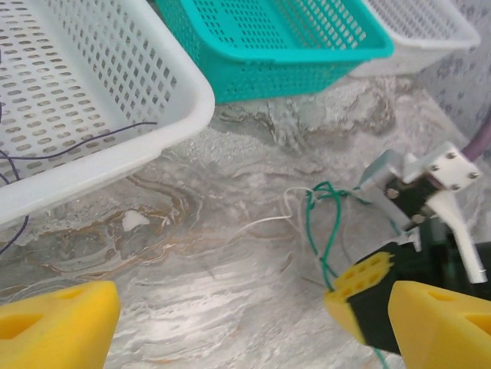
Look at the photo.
In gripper-forward terms, how far away is the white basket @ x=90, y=68 from the tips?
A) 9.6 inches
B) 6.1 inches

A

The white basket @ x=90, y=68: lateral and vertical shift needed to align the TCP?
A) right: 6.3 inches / up: 1.9 inches
B) right: 6.3 inches / down: 1.9 inches
C) left: 6.3 inches / down: 1.9 inches
D) left: 6.3 inches / up: 1.9 inches

D

Need to align with the teal basket @ x=292, y=63: what's my horizontal and vertical correction?
A) right: 1.4 inches / down: 2.1 inches
B) left: 1.4 inches / down: 2.1 inches
C) right: 1.4 inches / up: 2.1 inches
D) left: 1.4 inches / up: 2.1 inches

C

Measured only along the gripper's pointing direction, how far away from the fingertips is the teal basket @ x=292, y=63?
A) 9.2 inches
B) 5.9 inches

A

